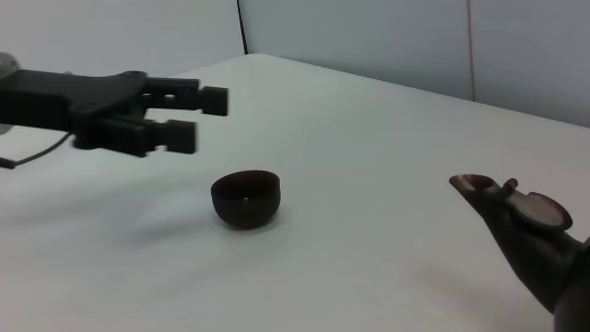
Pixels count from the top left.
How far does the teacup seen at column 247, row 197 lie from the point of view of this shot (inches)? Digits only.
20.0
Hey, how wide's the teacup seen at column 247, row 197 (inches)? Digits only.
1.9
